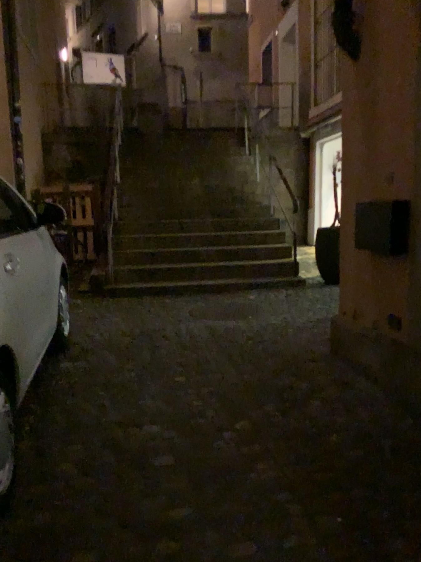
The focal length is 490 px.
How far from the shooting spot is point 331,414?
2.63m

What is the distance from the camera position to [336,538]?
1.75 meters

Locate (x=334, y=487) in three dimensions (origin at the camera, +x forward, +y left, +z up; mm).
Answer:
(2026, -509, -848)

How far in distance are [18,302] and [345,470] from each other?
168cm

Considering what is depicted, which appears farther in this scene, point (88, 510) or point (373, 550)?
point (88, 510)

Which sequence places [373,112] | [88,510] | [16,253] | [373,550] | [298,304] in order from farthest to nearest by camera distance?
[298,304] → [373,112] → [16,253] → [88,510] → [373,550]

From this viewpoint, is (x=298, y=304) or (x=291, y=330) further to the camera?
(x=298, y=304)

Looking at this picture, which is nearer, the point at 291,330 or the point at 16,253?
the point at 16,253

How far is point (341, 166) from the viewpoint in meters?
3.37

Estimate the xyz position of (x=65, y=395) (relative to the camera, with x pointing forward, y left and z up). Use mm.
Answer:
(2952, 874, -689)

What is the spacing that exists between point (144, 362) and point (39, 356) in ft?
2.43

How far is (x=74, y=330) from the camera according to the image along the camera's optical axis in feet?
13.6

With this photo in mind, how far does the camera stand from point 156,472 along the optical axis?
2.15 m

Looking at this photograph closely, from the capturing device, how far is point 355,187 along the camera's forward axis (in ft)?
10.5

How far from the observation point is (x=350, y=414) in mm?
2616

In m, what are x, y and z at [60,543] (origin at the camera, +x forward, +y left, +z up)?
(1.77, 0.54, -0.94)

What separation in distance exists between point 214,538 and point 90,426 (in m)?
1.05

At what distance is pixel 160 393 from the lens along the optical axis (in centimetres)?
294

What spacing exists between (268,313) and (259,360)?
3.81ft

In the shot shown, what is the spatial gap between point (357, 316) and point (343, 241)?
0.53 m

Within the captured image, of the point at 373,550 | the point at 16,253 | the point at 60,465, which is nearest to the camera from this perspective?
the point at 373,550

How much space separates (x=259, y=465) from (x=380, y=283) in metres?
1.34

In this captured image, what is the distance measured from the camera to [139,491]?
203cm
